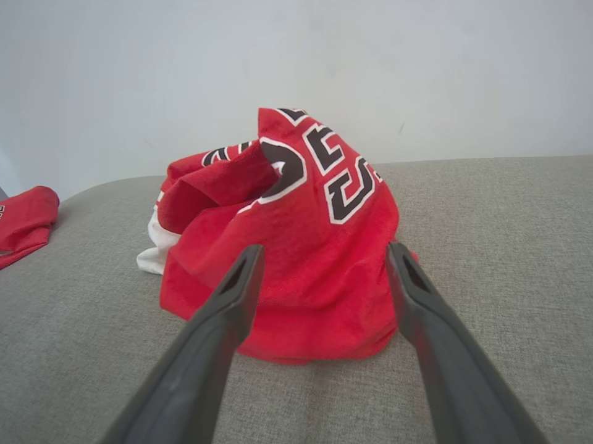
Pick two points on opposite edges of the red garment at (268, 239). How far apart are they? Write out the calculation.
Real size ≈ 13.6 cm
Opposite edges: (265, 359), (272, 109)
Size in the image = √((272 - 265)² + (359 - 109)²) = 250 px
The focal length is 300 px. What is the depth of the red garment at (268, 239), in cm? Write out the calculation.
Distance from the camera = focal length · real size / size in the image = 300 · 13.6 / 250 = 16.3 cm
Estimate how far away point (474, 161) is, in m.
0.36
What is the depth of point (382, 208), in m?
0.18
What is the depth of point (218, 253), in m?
0.16
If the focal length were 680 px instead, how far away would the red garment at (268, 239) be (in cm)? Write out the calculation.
Distance from the camera = focal length · real size / size in the image = 680 · 13.6 / 250 = 37.0 cm
